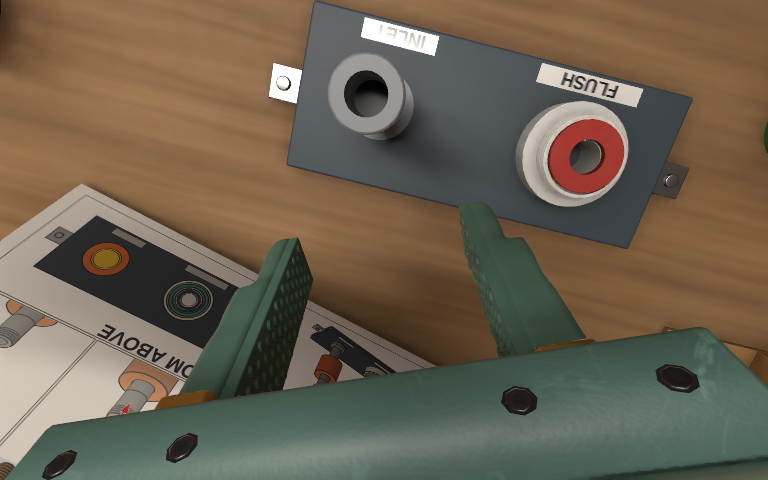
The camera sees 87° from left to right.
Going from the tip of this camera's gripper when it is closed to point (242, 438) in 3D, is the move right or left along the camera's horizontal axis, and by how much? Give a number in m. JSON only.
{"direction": "left", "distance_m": 0.021}

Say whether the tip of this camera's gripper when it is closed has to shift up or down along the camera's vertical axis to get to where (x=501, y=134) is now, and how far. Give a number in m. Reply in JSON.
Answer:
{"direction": "up", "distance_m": 0.075}

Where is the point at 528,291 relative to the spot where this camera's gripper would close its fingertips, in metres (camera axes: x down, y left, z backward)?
(0.010, -0.034, 0.058)

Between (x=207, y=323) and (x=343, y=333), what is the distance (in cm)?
10.1

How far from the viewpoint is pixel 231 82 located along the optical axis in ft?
0.953

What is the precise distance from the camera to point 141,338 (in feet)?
0.864

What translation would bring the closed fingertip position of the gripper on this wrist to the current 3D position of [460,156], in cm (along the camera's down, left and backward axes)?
(-6.1, -5.5, -13.4)

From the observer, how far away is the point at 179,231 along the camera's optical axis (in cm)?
32.3

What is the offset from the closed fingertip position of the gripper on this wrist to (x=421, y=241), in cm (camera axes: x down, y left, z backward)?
(0.0, -3.0, -16.5)

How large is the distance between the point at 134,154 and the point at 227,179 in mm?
72

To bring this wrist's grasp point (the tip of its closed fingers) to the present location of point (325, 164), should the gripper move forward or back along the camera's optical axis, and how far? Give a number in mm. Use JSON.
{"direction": "forward", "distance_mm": 139}

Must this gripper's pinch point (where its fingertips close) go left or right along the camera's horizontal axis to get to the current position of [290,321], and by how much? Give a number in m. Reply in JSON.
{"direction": "left", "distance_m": 0.029}

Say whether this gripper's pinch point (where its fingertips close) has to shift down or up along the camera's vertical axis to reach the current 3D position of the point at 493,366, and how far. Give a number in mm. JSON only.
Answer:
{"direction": "down", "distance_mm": 18}

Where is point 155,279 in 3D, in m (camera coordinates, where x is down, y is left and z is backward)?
(0.028, 0.163, -0.289)

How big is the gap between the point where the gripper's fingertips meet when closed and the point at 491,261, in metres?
0.052

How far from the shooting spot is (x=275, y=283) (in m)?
0.124

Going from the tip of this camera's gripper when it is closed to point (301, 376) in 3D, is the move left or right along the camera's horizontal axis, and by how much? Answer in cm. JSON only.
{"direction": "left", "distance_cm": 5.8}

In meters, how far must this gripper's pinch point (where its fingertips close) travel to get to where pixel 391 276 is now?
0.177

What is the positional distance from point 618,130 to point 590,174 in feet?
0.098

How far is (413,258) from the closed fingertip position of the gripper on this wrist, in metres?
0.171
